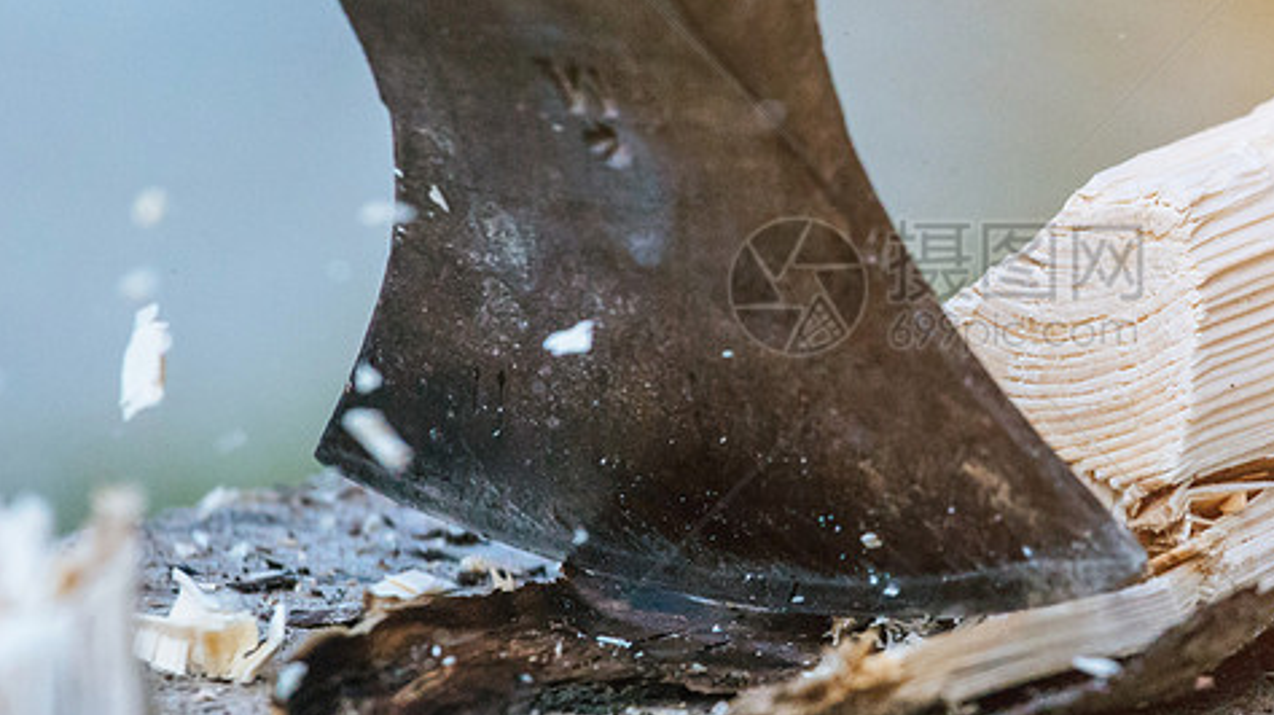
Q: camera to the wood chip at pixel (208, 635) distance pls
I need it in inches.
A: 14.9 in
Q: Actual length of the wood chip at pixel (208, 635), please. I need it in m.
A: 0.025 m
